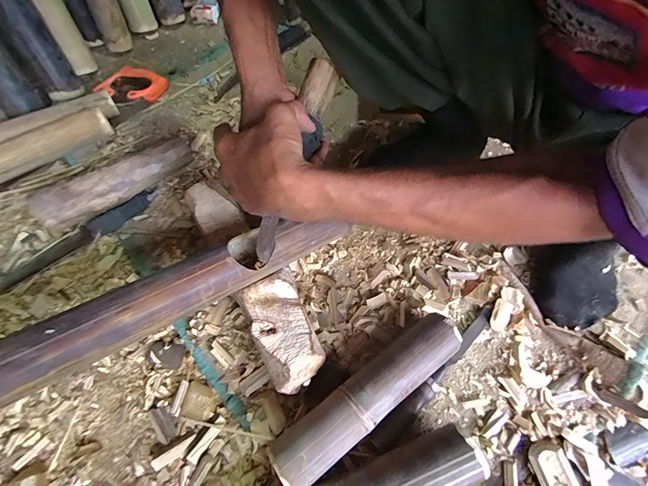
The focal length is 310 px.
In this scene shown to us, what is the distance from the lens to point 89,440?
1.245 feet

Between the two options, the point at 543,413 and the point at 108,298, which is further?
the point at 543,413

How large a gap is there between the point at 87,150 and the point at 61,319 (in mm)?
416

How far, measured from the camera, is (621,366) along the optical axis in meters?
0.397

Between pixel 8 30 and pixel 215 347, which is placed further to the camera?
pixel 8 30

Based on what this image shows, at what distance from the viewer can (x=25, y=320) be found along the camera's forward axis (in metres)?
0.446

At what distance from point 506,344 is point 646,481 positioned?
19.6cm

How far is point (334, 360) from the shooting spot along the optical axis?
42.3cm

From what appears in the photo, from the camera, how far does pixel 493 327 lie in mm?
445

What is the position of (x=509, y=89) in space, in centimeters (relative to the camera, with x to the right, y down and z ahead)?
(18.2, -15.1, 31.4)

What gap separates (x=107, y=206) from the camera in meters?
0.515

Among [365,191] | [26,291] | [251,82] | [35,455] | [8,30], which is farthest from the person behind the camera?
[8,30]

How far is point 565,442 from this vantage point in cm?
37.4

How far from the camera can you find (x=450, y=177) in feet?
0.798

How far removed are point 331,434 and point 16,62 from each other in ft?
2.698

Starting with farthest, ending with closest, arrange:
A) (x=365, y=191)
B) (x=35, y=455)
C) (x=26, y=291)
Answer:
1. (x=26, y=291)
2. (x=35, y=455)
3. (x=365, y=191)

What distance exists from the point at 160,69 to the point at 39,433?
0.717m

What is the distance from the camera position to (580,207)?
0.218 metres

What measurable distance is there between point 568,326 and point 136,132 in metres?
0.807

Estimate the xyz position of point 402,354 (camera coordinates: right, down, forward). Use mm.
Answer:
(95, 134, 376)

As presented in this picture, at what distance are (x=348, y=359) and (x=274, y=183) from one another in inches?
10.91

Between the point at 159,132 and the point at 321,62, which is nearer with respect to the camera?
the point at 321,62

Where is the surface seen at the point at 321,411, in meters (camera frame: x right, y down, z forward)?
(-0.003, 0.189, 0.349)
